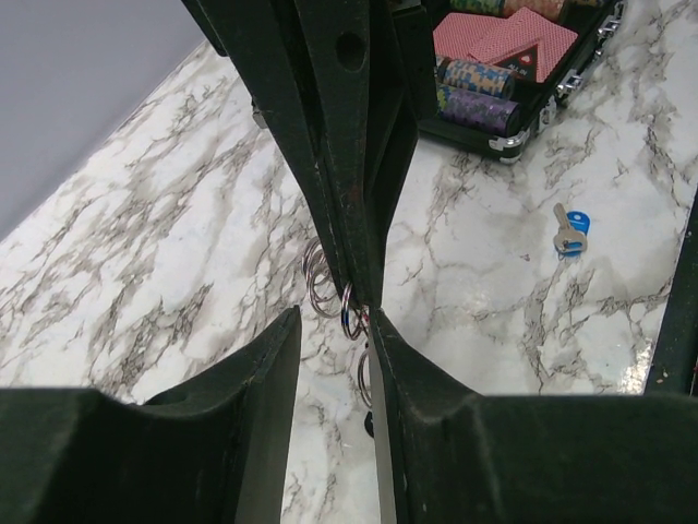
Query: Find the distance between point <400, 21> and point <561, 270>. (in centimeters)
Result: 29 cm
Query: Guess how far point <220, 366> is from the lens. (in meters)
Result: 0.09 m
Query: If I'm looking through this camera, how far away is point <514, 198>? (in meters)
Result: 0.41 m
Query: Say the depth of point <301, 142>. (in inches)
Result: 5 in
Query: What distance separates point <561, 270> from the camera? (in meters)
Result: 0.36 m
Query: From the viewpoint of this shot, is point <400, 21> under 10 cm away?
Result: No
